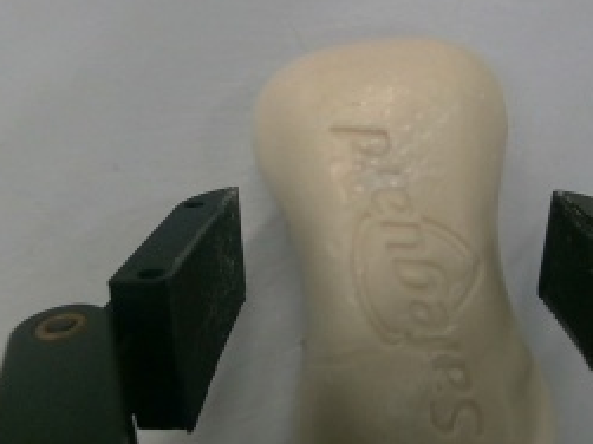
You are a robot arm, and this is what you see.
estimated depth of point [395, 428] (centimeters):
8.6
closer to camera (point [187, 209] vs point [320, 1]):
point [187, 209]
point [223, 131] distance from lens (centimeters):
12.8
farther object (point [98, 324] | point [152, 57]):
point [152, 57]
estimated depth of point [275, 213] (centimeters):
12.5
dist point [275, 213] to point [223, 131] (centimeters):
2.4
